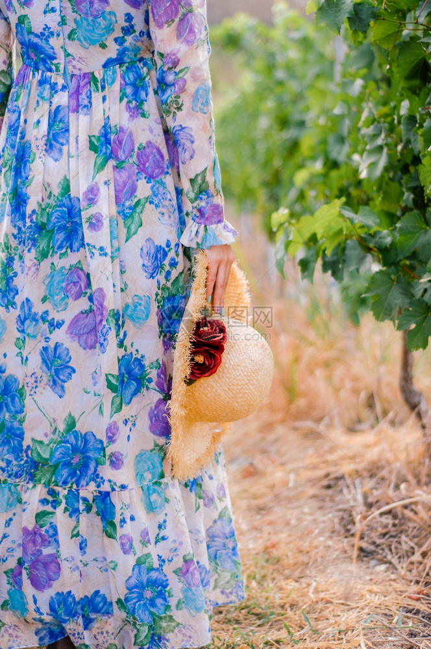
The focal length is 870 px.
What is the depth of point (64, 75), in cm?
169.3
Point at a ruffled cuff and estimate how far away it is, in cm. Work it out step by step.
Location: (208, 234)
Opposite edges: (181, 236), (237, 232)
Apparent span = sqrt((237 - 181)^2 + (236 - 232)^2) = 56 px
Real span ≈ 10.8 cm
Distance = focal length * real span / apparent span = 870 * 10.8 / 56 = 167.8 cm
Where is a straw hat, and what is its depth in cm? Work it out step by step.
Location: (222, 387)
Opposite edges: (193, 476), (235, 262)
Apparent span = sqrt((235 - 193)^2 + (476 - 262)^2) = 218 px
Real span ≈ 42.9 cm
Distance = focal length * real span / apparent span = 870 * 42.9 / 218 = 171.2 cm
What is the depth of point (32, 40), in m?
1.694
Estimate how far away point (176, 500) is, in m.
1.758
